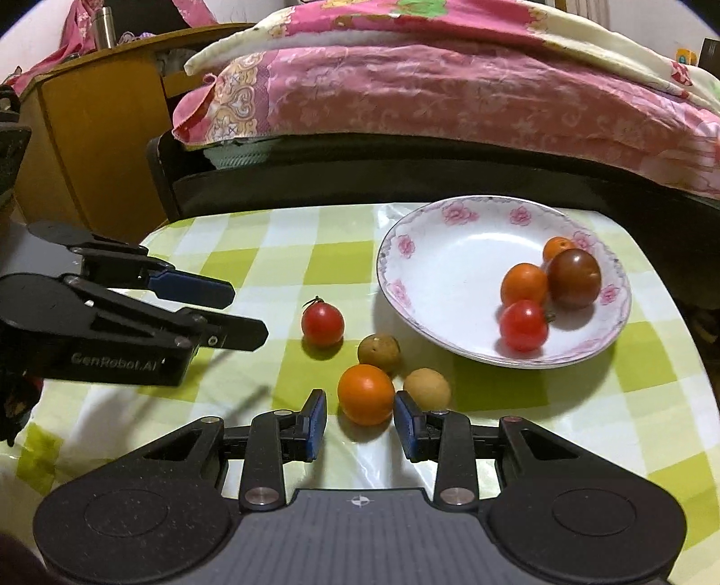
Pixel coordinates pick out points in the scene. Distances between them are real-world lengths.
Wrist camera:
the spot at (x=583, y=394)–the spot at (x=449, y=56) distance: 318 mm
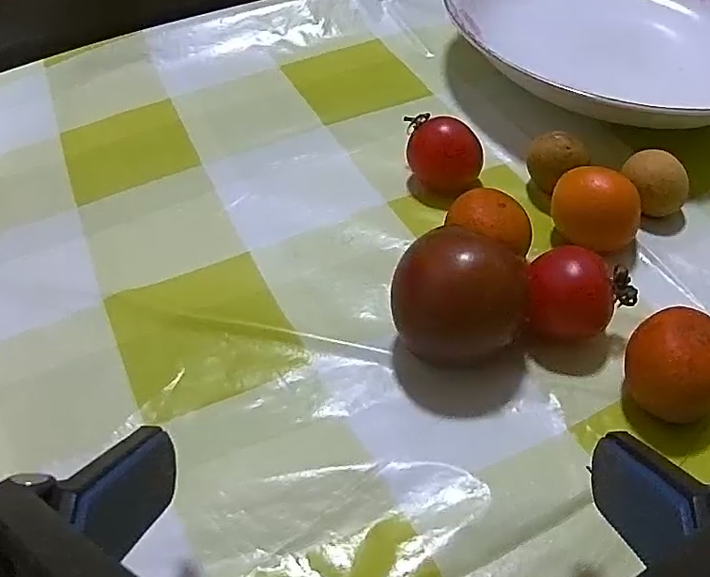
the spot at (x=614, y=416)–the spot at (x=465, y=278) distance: 63 mm
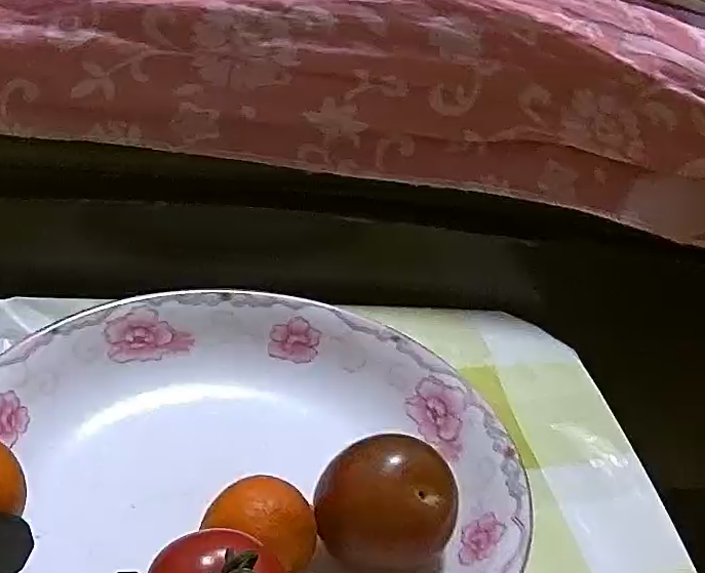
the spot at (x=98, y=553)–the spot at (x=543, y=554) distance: 147 mm
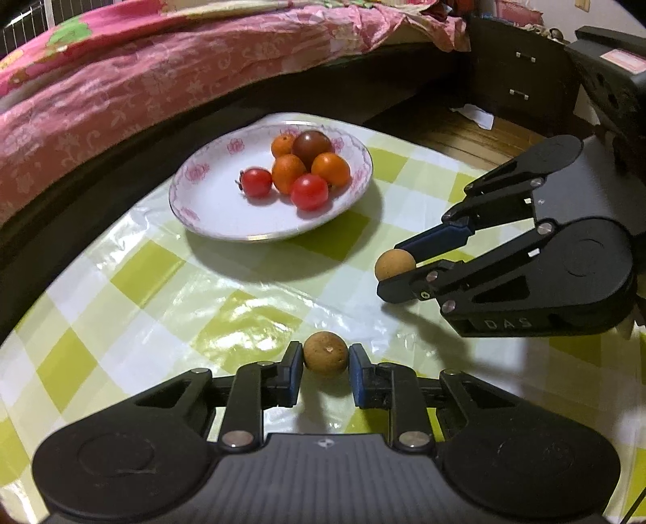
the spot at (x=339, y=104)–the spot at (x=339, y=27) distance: 156 mm
